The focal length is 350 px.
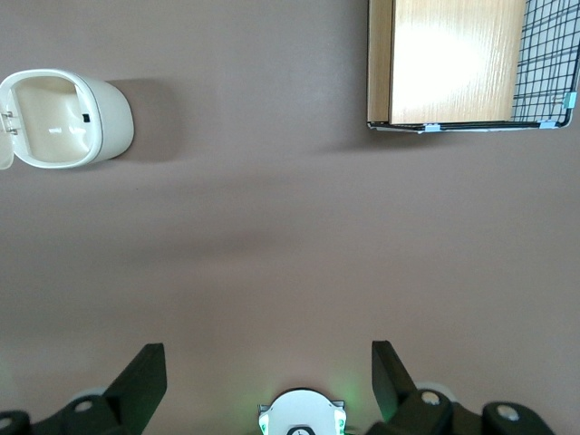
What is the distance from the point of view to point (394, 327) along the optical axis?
2.325ft

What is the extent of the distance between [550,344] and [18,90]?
104.1 cm

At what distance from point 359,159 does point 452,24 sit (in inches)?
10.17

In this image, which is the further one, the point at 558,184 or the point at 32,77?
the point at 558,184

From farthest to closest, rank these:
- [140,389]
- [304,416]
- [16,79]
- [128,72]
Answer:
[304,416] > [128,72] > [16,79] > [140,389]

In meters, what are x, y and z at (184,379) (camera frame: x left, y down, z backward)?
(0.236, 0.347, -0.746)

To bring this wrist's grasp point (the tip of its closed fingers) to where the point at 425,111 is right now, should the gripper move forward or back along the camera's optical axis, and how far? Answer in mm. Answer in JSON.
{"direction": "forward", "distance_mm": 267}

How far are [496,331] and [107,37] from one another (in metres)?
0.90

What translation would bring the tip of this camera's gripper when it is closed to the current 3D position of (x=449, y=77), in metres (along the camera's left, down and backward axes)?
(-0.194, -0.221, -0.257)

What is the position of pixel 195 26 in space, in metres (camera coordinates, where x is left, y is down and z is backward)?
(0.159, -0.308, -0.557)

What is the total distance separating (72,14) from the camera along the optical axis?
552mm

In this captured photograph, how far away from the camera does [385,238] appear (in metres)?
0.66

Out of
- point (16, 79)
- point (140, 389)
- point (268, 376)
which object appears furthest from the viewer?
point (268, 376)

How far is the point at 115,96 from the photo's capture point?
532mm

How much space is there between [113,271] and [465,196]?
680mm

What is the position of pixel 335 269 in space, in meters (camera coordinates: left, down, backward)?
(-0.080, 0.099, -0.674)

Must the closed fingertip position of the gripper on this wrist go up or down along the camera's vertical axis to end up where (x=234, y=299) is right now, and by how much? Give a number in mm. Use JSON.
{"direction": "down", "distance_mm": 108}

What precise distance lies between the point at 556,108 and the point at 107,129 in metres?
0.55

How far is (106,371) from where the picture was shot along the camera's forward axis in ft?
2.43

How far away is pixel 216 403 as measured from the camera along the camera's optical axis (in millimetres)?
763

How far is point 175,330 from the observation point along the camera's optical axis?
71.2cm

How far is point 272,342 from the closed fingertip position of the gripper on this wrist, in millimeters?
600

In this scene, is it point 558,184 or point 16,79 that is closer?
point 16,79

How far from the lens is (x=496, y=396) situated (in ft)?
2.48

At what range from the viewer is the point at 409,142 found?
23.90 inches

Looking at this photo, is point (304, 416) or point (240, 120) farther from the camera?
point (304, 416)

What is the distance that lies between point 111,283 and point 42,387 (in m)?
0.31
